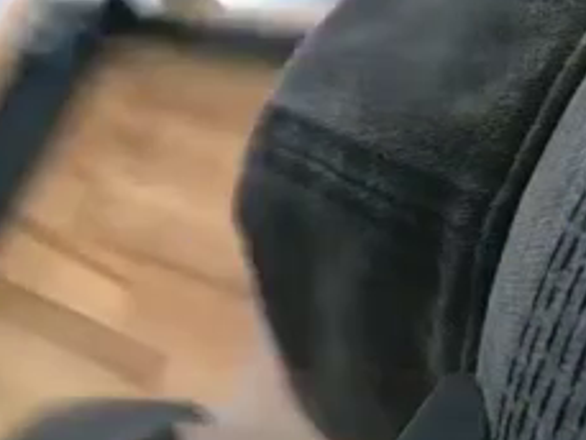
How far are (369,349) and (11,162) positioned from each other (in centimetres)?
52.9

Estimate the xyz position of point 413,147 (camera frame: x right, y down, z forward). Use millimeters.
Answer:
(20, -12, 134)

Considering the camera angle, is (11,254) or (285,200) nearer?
(285,200)

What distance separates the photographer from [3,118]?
0.66 metres

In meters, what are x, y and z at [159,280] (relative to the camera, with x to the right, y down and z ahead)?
(-0.075, 0.036, 0.502)

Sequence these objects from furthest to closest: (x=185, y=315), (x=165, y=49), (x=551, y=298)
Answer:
(x=165, y=49) > (x=185, y=315) > (x=551, y=298)

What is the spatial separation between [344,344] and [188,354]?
32.4 cm

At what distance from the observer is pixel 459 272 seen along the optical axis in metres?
0.13

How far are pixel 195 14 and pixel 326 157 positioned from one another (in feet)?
1.48

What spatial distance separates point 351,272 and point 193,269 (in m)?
0.35

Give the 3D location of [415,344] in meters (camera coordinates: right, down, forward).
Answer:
(0.021, 0.021, 0.137)

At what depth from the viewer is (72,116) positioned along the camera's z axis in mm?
630

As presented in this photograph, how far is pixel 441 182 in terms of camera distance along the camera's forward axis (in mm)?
128

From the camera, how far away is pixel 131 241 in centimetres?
53.2

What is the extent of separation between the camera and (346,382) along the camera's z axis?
6.02 inches

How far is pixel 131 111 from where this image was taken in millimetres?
593

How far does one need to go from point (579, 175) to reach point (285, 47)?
1.457 feet

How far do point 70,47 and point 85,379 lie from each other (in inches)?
10.30

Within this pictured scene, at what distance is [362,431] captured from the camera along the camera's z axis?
0.15 m

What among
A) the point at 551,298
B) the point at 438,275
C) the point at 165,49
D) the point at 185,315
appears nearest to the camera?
the point at 551,298

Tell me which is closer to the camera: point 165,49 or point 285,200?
point 285,200

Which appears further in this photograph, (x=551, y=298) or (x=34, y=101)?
(x=34, y=101)

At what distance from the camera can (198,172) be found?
0.53m
